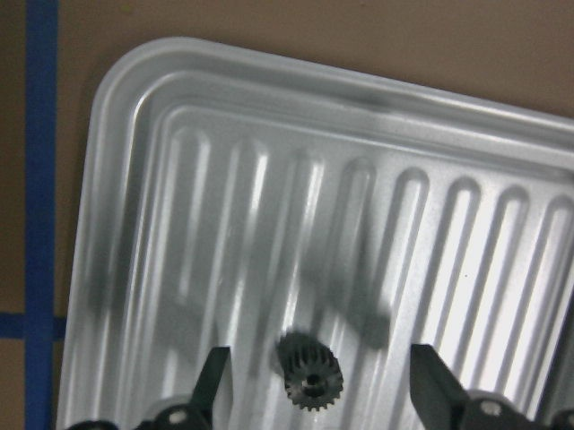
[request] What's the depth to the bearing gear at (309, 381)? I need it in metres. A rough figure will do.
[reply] 0.15 metres.
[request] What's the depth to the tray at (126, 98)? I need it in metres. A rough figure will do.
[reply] 0.14 metres.
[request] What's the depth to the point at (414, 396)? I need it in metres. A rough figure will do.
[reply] 0.15 metres.
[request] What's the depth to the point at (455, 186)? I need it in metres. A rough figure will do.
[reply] 0.15 metres.
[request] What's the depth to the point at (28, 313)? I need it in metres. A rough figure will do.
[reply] 0.15 metres.
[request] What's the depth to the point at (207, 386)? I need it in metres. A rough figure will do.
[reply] 0.12 metres.
